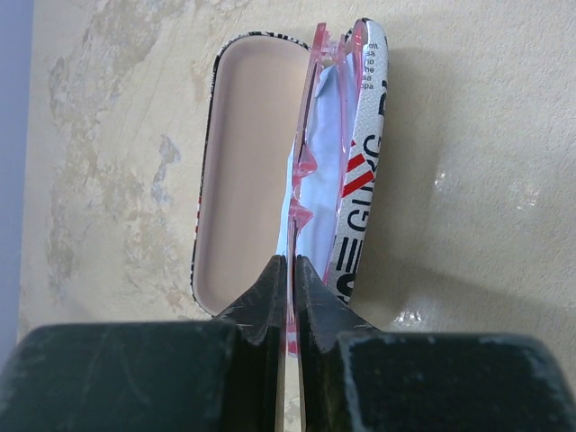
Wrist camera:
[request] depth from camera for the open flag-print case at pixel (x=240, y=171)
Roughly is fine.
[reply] Roughly 20 cm.
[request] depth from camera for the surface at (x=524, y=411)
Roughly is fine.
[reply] Roughly 3 cm.
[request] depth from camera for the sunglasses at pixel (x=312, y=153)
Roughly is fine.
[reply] Roughly 15 cm.
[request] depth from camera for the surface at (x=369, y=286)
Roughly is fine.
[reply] Roughly 19 cm.
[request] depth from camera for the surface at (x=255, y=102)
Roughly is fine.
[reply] Roughly 20 cm.
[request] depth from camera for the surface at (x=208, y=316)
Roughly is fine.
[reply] Roughly 27 cm.
